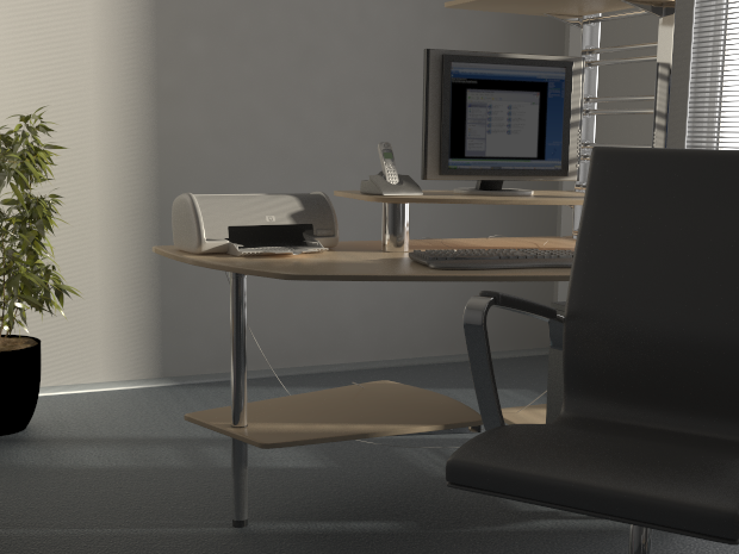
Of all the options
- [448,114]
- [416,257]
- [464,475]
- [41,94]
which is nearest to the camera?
[464,475]

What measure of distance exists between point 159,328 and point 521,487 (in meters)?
3.02

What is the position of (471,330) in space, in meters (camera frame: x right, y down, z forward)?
(0.18, 0.09, 1.85)

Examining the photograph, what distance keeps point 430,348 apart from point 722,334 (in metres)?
3.08

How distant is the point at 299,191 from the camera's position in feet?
15.2

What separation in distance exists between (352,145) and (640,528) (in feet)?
10.1

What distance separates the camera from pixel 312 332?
187 inches

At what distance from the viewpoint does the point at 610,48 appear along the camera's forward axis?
11.1ft

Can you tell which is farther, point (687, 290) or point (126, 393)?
point (126, 393)

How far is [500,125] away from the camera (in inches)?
124

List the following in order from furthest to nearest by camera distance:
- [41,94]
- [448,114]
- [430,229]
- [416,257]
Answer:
[430,229]
[41,94]
[448,114]
[416,257]

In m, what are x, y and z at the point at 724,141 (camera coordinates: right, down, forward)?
(1.42, -0.54, 4.19)

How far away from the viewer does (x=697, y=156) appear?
2.05m

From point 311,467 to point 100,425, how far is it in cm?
92

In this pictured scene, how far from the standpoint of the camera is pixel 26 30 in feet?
13.6

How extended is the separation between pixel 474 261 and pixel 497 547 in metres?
0.75

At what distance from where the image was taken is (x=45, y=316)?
169 inches

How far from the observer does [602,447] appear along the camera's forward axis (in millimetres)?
1760

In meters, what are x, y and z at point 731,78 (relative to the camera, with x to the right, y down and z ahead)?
(1.48, -0.82, 4.29)

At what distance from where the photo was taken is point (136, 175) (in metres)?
4.36

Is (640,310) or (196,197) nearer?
(640,310)

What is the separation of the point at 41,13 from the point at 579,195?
223 cm

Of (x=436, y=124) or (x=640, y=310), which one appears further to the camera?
(x=436, y=124)
